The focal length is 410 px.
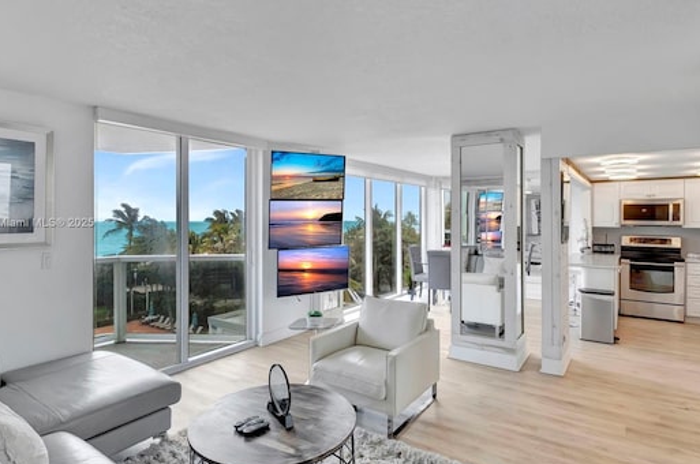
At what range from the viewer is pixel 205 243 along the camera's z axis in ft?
14.3

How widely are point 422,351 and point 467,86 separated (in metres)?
1.95

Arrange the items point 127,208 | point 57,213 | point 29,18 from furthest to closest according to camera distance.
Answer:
1. point 127,208
2. point 57,213
3. point 29,18

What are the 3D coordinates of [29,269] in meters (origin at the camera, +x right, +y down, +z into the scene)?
(-2.35, 0.27, 3.04)

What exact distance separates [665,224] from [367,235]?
4431 mm

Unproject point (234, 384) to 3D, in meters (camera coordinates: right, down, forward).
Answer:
(-1.04, 1.36, 3.70)

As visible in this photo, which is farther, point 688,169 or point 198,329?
point 688,169

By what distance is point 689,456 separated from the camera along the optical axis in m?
2.56

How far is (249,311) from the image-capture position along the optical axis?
4863mm

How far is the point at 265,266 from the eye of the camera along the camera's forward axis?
493cm

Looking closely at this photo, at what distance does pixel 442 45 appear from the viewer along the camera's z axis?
82.8 inches

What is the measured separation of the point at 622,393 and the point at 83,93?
4.88m

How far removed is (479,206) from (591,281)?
78.3 inches

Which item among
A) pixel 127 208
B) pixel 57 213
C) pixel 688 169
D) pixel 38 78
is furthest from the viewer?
pixel 688 169

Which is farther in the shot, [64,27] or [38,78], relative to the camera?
[38,78]

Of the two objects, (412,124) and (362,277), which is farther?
(362,277)

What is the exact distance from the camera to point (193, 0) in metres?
1.68

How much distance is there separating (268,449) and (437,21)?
2.07 meters

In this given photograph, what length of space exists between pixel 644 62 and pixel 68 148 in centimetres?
404

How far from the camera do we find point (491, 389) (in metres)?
3.58

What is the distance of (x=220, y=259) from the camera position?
4526 millimetres

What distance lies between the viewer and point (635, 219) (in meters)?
6.15

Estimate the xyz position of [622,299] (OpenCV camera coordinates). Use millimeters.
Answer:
(4117, 1018, 6116)
